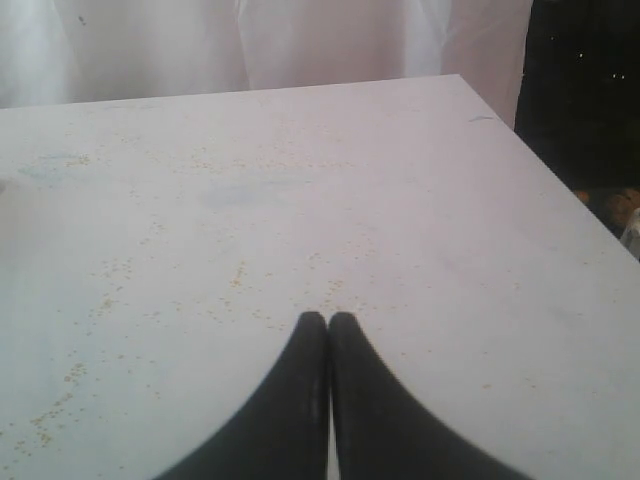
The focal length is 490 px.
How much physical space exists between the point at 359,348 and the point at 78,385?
268 mm

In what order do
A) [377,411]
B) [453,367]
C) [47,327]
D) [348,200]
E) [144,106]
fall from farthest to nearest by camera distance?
[144,106]
[348,200]
[47,327]
[453,367]
[377,411]

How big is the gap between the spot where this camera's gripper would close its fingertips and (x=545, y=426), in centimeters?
20.0

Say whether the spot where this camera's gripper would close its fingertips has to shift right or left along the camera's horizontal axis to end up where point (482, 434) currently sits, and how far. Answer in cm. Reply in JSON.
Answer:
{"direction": "right", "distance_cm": 8.4}

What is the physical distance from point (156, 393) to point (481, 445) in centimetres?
18.5

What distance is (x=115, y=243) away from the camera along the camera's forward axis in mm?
417

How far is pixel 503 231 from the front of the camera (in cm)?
40.0

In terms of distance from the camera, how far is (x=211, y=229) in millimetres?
426

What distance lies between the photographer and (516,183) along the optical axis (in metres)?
0.457

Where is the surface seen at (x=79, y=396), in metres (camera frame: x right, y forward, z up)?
(-0.142, 0.296, -0.105)

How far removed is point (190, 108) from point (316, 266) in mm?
372

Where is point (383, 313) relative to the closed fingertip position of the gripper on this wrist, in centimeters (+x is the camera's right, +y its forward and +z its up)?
(4.2, 21.5, -3.0)

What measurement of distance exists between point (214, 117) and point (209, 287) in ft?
1.048

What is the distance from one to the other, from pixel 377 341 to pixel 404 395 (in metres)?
0.243

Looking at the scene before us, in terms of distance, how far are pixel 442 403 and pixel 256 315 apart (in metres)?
0.134

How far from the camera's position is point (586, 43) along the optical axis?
113.5 centimetres

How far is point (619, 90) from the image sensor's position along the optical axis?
1190 millimetres

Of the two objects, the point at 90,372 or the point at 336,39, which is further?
the point at 336,39

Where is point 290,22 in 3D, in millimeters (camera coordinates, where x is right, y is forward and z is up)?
(-41, 709, 282)

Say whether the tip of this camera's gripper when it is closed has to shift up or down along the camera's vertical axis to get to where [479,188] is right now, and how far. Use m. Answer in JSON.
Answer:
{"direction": "up", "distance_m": 0.062}

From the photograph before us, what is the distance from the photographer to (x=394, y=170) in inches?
19.28

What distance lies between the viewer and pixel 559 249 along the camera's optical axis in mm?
378

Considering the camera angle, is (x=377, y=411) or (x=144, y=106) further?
(x=144, y=106)

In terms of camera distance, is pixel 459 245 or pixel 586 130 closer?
pixel 459 245

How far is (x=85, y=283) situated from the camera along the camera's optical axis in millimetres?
377

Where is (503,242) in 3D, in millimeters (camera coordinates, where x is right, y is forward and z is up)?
(145, 389, -18)

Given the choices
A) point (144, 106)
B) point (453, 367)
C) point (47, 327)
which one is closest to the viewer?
point (453, 367)
